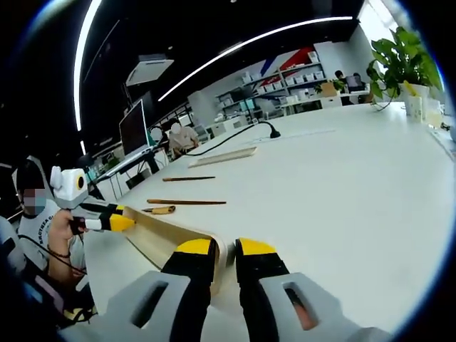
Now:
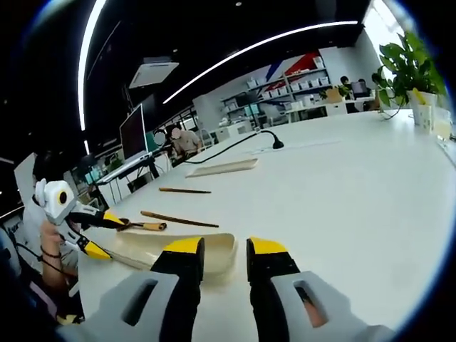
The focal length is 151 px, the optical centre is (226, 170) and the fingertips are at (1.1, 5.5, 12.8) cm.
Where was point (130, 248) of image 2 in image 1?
[141, 231]
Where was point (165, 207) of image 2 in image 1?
[172, 194]
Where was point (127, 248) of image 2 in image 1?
[138, 232]
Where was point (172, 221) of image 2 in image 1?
[180, 204]
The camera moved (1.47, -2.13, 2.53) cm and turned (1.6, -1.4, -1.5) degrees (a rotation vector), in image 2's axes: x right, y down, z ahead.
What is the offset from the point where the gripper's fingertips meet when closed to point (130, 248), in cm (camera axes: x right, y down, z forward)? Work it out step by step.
In image 1: (141, 231)
Lens distortion: too large to triangulate
Depth by eye ≈ 18.6 cm
Right of the camera ≈ -15.6 cm
Down from the camera ≈ 12.8 cm
Offset = (right, down, depth) - fingertips = (-15.6, 12.8, 18.6) - (1.1, 5.5, 12.8) = (-16.7, 7.3, 5.8) cm
Between the fingers? no
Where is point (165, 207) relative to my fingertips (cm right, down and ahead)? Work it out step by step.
In image 1: (172, 194)
Lens distortion: too large to triangulate
Depth by eye ≈ 31.0 cm
Right of the camera ≈ -13.5 cm
Down from the camera ≈ 8.3 cm
Offset = (right, down, depth) - fingertips = (-13.5, 8.3, 31.0) - (1.1, 5.5, 12.8) = (-14.6, 2.8, 18.2) cm
Between the fingers? no
